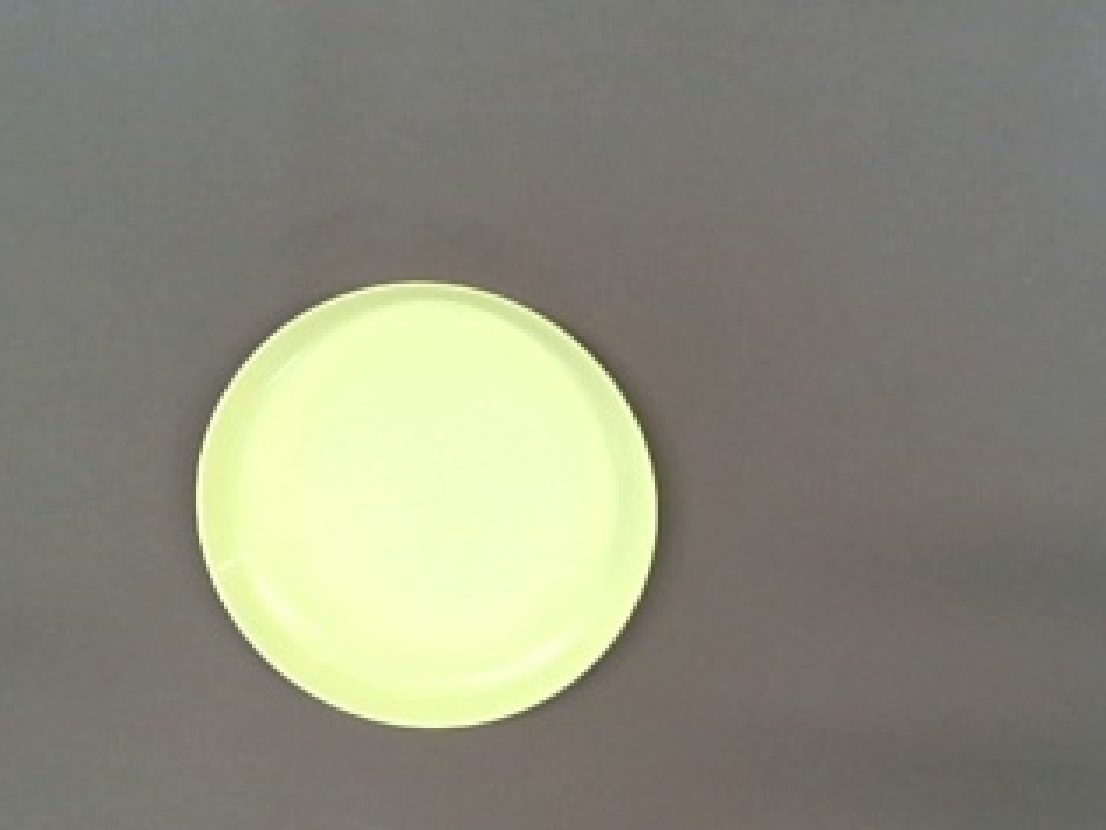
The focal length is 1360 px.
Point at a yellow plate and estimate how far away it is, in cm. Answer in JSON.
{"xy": [425, 481], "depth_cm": 55.7}
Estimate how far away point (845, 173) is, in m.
0.522
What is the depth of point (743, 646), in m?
0.577
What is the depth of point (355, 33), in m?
0.513
